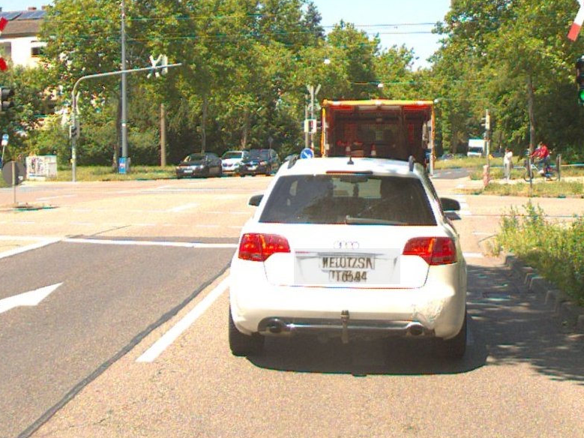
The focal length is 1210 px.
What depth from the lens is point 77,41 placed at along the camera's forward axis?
236ft

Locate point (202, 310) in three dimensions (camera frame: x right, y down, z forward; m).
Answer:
(-0.83, 0.81, 11.45)

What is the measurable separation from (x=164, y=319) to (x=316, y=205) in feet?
9.77

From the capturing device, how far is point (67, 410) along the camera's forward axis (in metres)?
7.19

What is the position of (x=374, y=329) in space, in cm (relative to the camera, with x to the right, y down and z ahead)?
(54, 69, 799)

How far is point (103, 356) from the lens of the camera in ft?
29.5

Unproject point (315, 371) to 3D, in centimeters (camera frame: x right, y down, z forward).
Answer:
(16, 99, 837)

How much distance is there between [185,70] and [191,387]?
70124 millimetres

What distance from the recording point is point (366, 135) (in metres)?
26.9

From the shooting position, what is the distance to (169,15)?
74.8 meters

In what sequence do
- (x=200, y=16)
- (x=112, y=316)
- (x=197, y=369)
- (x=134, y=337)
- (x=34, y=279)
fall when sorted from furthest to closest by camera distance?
(x=200, y=16) → (x=34, y=279) → (x=112, y=316) → (x=134, y=337) → (x=197, y=369)

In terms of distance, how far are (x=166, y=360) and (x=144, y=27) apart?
69724 millimetres

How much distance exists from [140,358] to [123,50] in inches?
2815

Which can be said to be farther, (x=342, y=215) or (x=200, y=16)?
(x=200, y=16)

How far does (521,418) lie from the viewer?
6948 millimetres

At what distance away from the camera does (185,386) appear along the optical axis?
7.85 m

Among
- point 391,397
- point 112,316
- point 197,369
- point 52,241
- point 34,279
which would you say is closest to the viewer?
point 391,397

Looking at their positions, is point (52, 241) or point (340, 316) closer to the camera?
point (340, 316)

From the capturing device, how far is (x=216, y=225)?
2383 centimetres

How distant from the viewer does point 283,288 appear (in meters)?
8.07

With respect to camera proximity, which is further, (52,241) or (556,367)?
(52,241)

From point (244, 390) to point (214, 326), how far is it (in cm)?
263

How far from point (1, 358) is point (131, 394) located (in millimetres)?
1801
